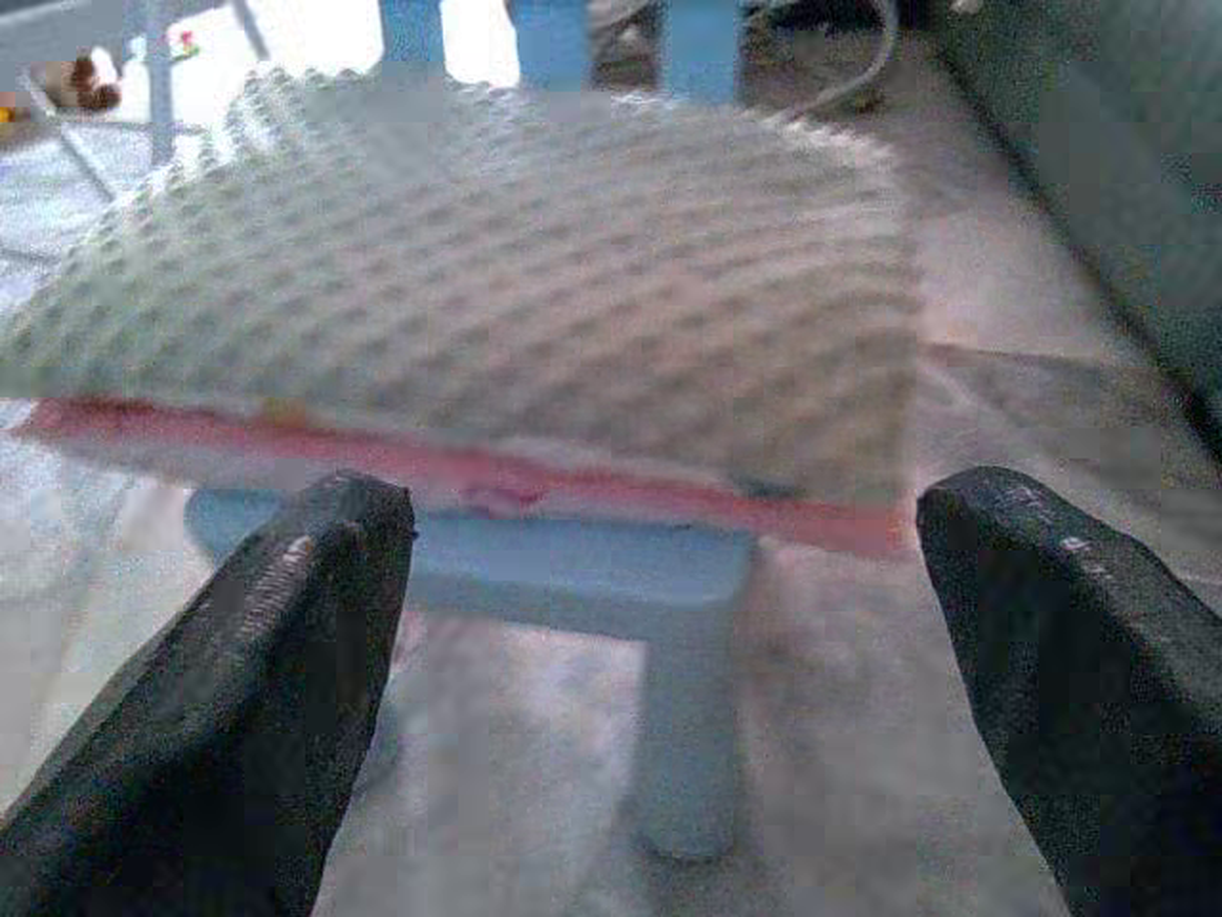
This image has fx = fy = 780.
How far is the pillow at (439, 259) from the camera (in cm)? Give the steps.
Physical span ≈ 35.9 cm
Endpoints: (108, 217), (916, 320)
Apparent span = √((916 − 108)² + (320 − 217)²) = 815 px
Distance = focal length × physical span / apparent span = 780 × 35.9 / 815 = 34.4 cm
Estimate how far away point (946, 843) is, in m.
0.549
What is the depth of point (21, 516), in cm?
79.7
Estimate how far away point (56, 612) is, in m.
0.718
